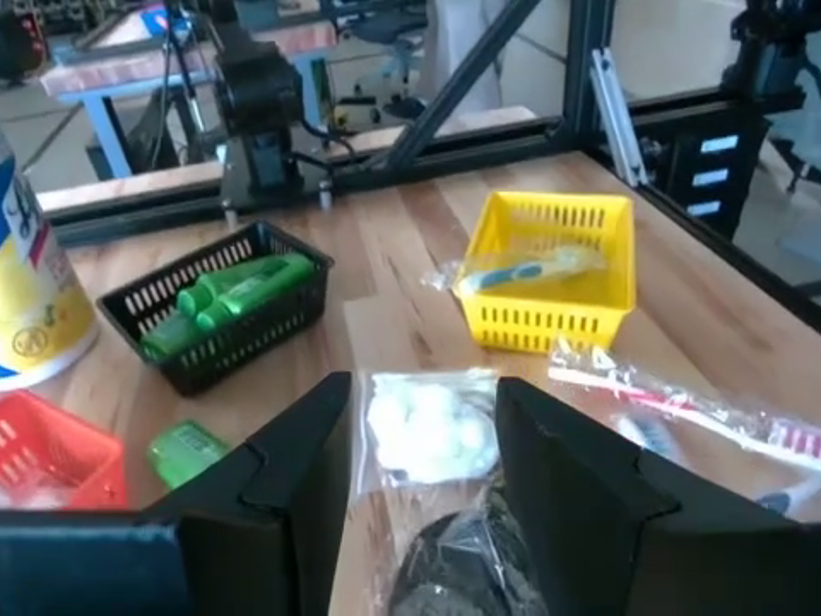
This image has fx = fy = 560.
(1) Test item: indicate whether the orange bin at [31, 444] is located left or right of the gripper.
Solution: Left
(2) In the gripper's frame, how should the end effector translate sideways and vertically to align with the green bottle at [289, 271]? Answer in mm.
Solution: 76mm left and 59mm down
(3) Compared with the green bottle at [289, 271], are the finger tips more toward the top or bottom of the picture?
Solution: Bottom
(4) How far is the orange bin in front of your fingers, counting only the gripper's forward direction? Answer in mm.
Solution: 203mm
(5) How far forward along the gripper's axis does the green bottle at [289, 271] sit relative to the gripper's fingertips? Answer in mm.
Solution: 310mm
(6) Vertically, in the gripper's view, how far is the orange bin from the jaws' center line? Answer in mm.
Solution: 143mm down
